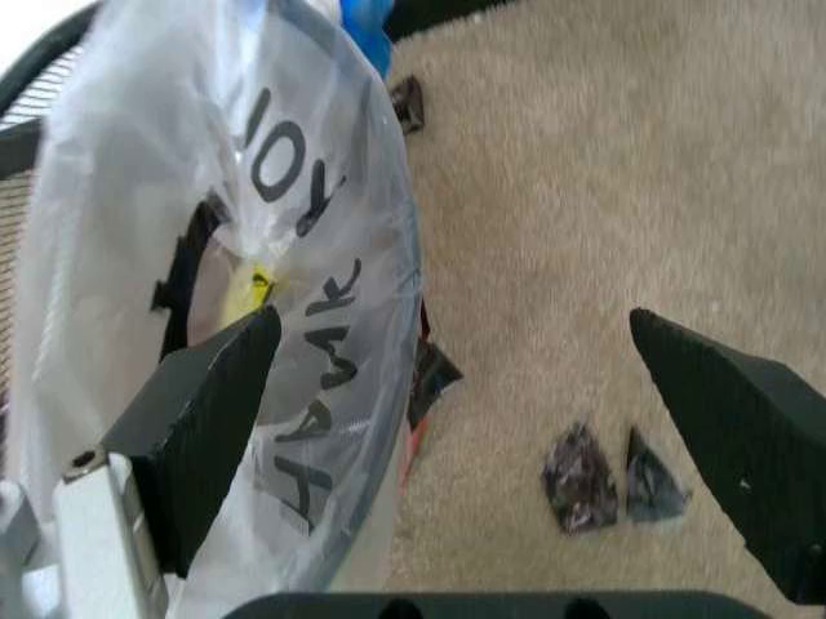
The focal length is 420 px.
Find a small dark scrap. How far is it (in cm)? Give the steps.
Position in the image: (581, 489)
Opposite edges: (546, 492), (608, 468)
Span in the image = √((608 - 546)² + (492 - 468)²) = 66 px
Physical span ≈ 5.5 cm
Depth = focal length × physical span / span in the image = 420 × 5.5 / 66 = 35.0 cm
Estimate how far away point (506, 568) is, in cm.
36.0
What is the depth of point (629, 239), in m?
0.395
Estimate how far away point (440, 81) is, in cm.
45.1
